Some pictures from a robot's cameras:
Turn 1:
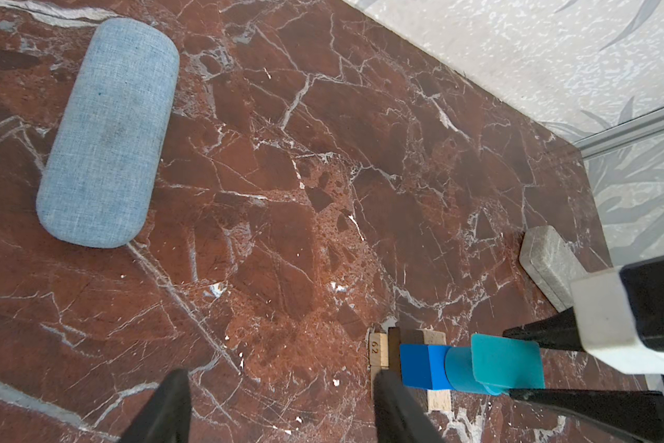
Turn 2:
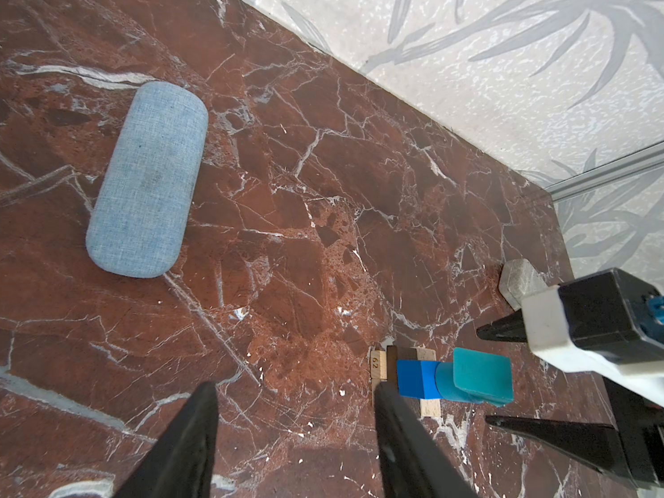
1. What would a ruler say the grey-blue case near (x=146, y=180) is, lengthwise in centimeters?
It comes to about 15.6 centimetres.
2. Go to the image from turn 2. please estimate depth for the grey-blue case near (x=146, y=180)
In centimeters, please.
Maybe 21.9 centimetres.
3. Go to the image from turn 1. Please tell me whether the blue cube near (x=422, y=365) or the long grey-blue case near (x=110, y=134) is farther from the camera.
The blue cube is the farther one.
